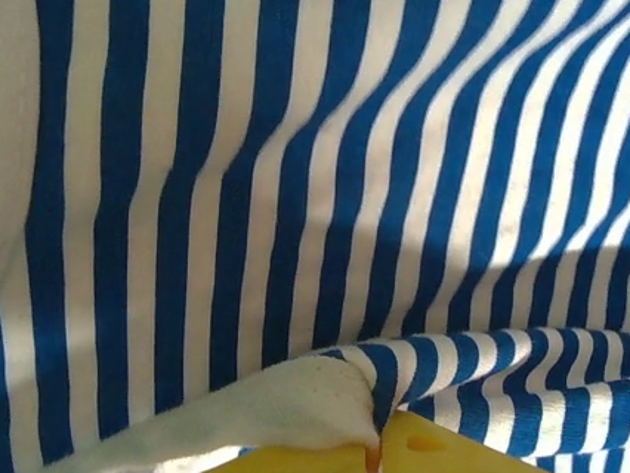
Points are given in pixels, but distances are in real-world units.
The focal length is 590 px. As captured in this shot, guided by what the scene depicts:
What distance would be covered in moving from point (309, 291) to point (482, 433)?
0.045 meters

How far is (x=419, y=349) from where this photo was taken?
111 mm

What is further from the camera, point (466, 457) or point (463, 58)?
point (463, 58)

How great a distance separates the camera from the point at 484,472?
70mm

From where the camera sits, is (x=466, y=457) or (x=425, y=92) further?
(x=425, y=92)

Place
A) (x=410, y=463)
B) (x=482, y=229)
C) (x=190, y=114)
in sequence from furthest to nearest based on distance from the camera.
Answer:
(x=482, y=229)
(x=190, y=114)
(x=410, y=463)

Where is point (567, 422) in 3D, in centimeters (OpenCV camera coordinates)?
(5.3, 3.9, 12.0)

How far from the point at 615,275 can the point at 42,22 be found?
4.83 inches

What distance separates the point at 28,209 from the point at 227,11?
0.046 metres

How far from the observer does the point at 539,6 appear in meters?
0.095

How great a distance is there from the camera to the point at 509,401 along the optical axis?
0.119m

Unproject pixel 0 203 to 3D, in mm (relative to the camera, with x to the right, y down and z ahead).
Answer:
(-50, -5, 97)

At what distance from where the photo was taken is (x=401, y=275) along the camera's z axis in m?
0.118

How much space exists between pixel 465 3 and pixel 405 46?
1.2 cm

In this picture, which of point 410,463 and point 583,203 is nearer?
point 410,463

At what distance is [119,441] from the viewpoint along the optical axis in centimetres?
11.6

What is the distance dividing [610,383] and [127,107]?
11.3 cm

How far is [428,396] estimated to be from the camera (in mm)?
115

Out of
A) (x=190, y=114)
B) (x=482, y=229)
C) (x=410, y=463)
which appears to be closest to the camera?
(x=410, y=463)

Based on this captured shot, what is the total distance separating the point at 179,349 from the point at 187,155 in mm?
38

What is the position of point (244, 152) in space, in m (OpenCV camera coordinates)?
(-0.012, -0.014, 0.102)

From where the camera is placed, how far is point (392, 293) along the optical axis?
0.119 meters

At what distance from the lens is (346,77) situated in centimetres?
9.8
